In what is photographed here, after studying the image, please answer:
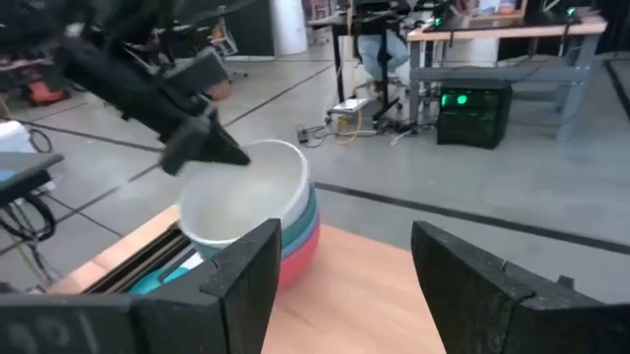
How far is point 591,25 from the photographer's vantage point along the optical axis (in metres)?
1.924

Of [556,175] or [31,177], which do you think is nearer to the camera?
[31,177]

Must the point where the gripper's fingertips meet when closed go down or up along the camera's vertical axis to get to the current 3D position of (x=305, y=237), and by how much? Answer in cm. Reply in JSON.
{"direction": "down", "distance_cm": 4.8}

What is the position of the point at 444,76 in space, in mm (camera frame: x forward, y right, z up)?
(2418, 959, 775)

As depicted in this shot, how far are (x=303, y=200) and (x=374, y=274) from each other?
14.4cm

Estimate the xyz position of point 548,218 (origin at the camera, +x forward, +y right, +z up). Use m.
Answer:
(1.710, 1.249, -0.225)

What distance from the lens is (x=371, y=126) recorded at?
9.386 feet

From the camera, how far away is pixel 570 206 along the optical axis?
1772 millimetres

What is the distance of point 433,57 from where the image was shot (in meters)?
2.665

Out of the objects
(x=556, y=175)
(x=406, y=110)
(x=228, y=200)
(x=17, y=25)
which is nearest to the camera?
(x=17, y=25)

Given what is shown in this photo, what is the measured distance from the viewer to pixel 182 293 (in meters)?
0.060

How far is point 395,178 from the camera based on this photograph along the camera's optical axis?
87.49 inches

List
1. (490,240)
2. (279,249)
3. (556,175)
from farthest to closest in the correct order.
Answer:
(556,175) → (490,240) → (279,249)

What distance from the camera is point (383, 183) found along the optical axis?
2.186 m

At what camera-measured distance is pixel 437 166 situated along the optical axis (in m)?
2.266

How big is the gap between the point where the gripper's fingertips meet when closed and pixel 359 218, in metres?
1.832

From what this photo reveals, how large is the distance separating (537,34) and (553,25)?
0.101m

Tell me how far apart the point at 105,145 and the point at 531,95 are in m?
3.971

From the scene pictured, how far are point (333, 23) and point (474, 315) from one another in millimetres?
2694

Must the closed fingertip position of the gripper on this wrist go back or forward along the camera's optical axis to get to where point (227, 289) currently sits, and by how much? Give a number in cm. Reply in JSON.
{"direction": "back", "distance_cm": 4.8}

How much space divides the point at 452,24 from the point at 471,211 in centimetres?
146.1

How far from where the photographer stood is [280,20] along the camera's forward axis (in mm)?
4719

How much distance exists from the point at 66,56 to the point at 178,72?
9.8 centimetres

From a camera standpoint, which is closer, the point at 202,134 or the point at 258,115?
the point at 202,134

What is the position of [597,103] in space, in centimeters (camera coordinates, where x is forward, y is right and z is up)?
(275.5, 243.9, 64.7)

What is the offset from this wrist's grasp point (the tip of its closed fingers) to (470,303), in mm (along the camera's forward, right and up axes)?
(-38, 24, -10)

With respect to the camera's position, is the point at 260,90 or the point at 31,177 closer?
the point at 31,177
